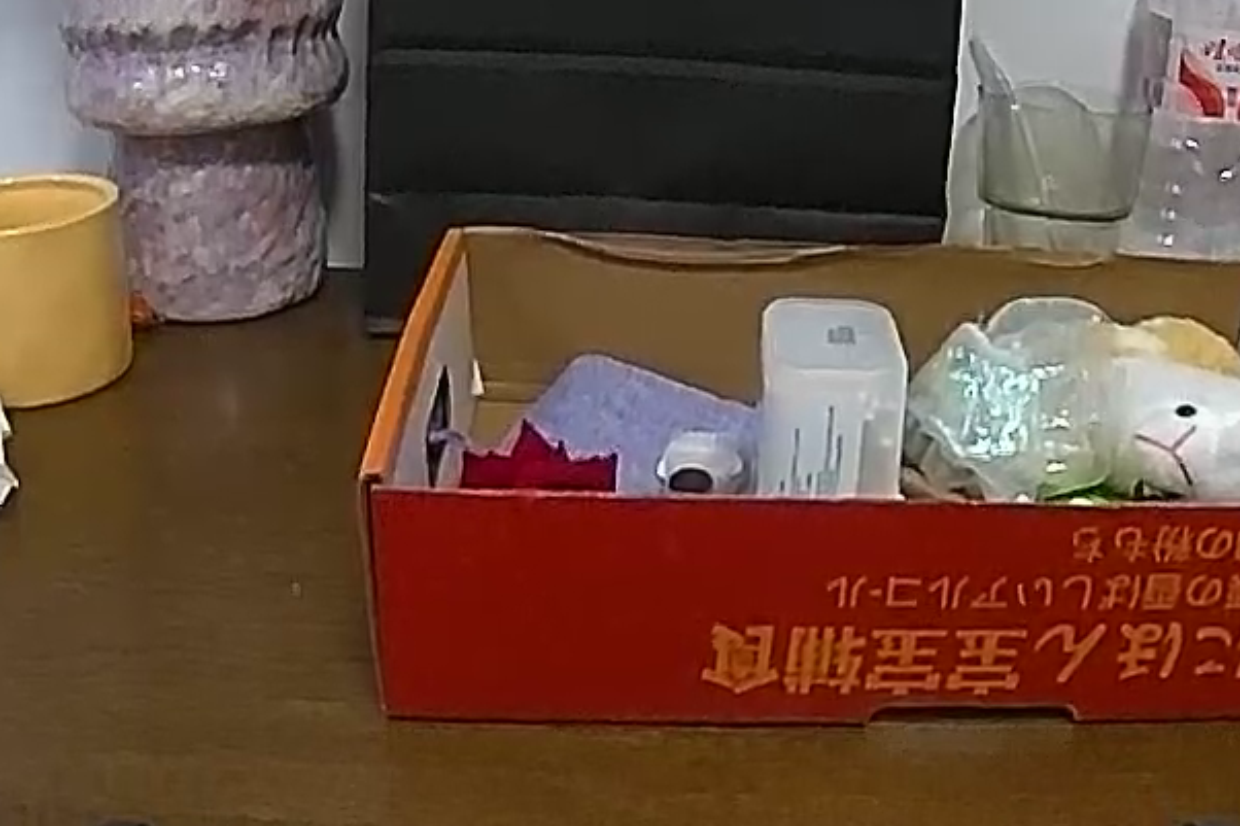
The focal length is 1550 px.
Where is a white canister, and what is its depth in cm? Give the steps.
Position in the image: (829, 398)
Edge pixels: (760, 395), (904, 403)
Apparent size = √((904 - 760)² + (403 - 395)²) = 144 px
Actual size ≈ 4.2 cm
Depth = focal length × actual size / apparent size = 1550 × 4.2 / 144 = 45.2 cm
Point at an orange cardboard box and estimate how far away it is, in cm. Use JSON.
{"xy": [948, 614], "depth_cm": 40.5}
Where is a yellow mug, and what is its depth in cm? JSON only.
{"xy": [11, 295], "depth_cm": 58.2}
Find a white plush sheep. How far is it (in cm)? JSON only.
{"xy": [1195, 429], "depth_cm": 48.2}
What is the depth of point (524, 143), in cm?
66.6
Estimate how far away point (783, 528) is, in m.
0.390
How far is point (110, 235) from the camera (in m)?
0.612
